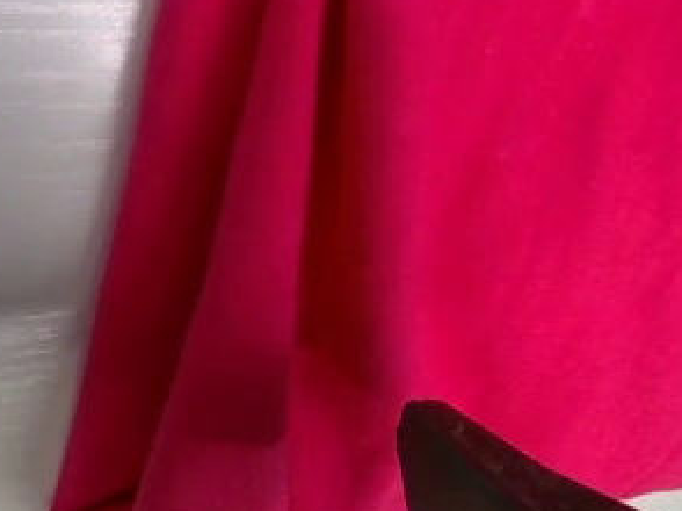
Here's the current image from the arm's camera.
What's the distance to the point at (458, 3) from the camera position, in m? Answer in JSON.
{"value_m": 0.141}
how far between the point at (659, 133) and the point at (646, 451)
(Unit: m) Answer in JSON.
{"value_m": 0.081}
Depth estimate for the point at (318, 477), please. (Unit: m) Answer in JSON.
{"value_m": 0.162}
Give me the depth of the point at (659, 133). (Unit: m) Answer in JSON.
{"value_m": 0.178}
